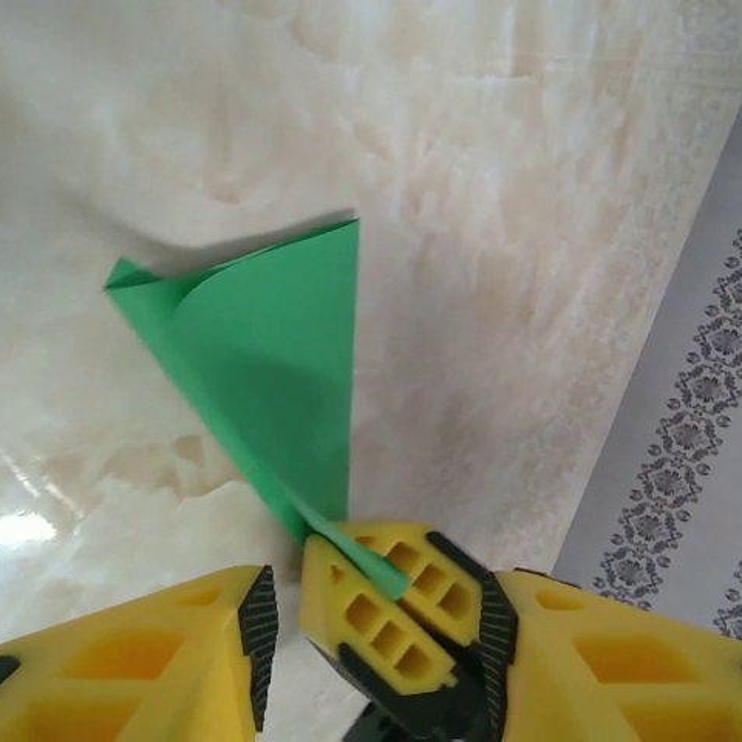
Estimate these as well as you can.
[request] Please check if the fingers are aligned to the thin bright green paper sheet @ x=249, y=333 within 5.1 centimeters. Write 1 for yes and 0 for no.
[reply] 1
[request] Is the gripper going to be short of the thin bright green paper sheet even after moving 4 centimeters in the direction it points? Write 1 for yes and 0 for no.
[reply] 1
